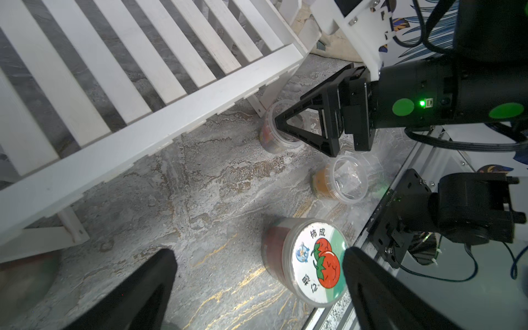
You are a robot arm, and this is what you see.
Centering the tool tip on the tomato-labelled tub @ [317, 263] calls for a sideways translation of 6.3 centimetres to the right.
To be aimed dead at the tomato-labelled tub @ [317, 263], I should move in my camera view down.
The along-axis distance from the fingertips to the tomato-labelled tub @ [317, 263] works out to 6.9 centimetres.
